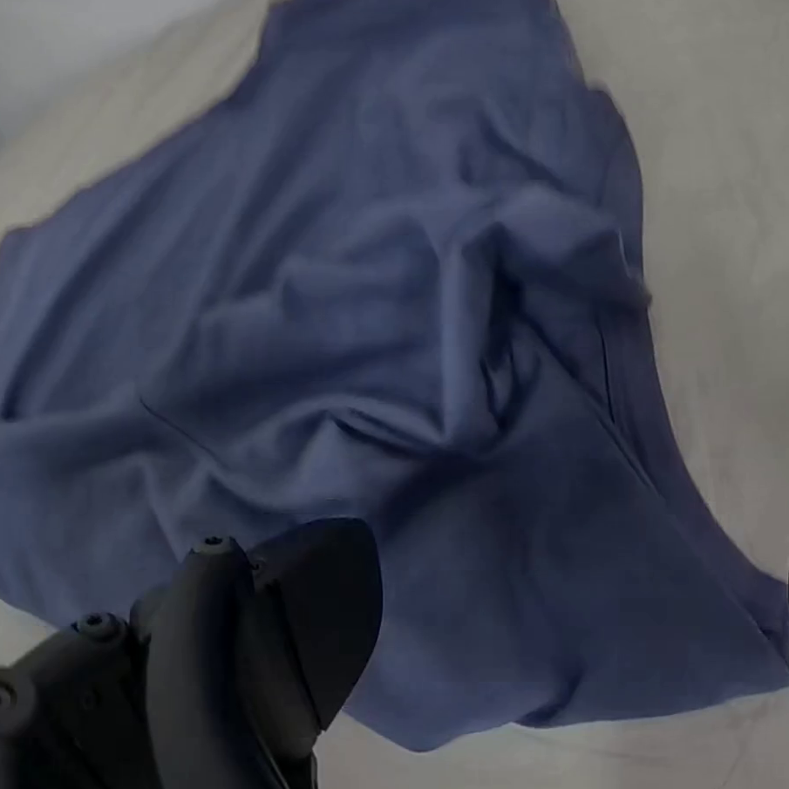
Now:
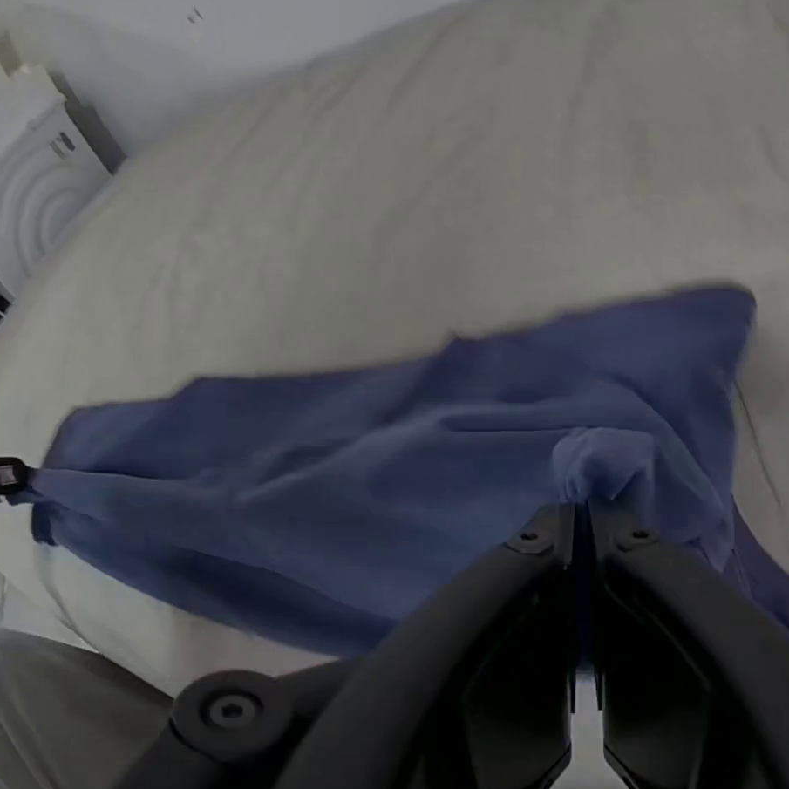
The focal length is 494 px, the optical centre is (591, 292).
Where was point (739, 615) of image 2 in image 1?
on the gripper
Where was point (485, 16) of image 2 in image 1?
out of view
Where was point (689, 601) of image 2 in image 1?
on the gripper
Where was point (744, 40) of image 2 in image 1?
out of view
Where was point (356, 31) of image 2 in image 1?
out of view
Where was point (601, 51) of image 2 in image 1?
out of view
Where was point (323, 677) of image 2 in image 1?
on the gripper
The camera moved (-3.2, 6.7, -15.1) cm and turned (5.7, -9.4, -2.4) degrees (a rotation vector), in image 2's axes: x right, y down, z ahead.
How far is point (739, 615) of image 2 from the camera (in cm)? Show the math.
Match in image 1: it moves with the camera, so can't triangulate
Estimated depth: about 6.1 cm
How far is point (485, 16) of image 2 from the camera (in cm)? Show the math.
Match in image 1: out of view, so can't triangulate
Estimated depth: about 75.1 cm
